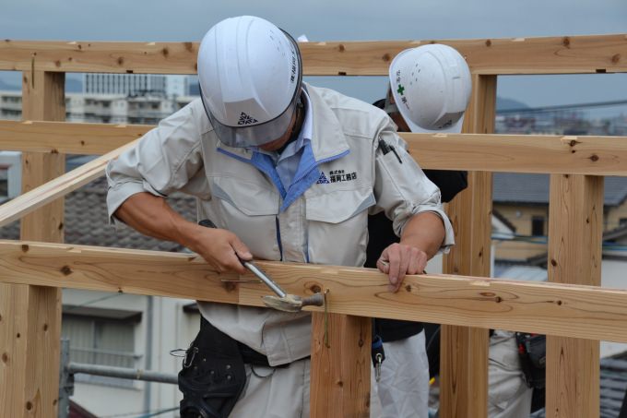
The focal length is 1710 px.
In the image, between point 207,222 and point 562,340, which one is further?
point 562,340

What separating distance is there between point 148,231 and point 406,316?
0.98 meters

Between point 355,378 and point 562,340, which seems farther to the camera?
point 562,340

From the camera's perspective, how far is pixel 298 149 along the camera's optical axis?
17.1 ft

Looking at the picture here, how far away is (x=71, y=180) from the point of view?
22.0 ft

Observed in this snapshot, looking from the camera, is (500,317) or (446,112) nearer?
(500,317)

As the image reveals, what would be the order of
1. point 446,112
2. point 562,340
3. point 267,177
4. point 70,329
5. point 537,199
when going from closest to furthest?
point 267,177 → point 562,340 → point 446,112 → point 70,329 → point 537,199

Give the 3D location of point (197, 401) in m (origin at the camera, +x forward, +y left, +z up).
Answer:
(5.37, 0.36, -0.61)

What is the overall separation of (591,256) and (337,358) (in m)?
2.52

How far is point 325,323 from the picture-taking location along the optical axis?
15.5ft

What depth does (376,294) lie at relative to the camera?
15.2ft

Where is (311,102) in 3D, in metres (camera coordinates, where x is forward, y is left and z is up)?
(5.33, 0.01, 0.33)

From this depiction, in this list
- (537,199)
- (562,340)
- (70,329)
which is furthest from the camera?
(537,199)

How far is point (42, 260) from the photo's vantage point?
5383 millimetres

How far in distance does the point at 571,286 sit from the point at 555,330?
0.12 meters

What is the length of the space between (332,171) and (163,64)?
4710mm

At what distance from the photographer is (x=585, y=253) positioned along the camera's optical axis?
22.9ft

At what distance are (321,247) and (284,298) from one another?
2.35 feet

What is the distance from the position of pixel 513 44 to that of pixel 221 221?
366 cm

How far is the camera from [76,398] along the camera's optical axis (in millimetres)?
40594

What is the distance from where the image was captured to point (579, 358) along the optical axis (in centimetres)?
667

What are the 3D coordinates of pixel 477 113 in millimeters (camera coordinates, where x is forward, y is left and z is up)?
(8789, -843, 494)

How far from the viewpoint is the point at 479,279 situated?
4.52 metres
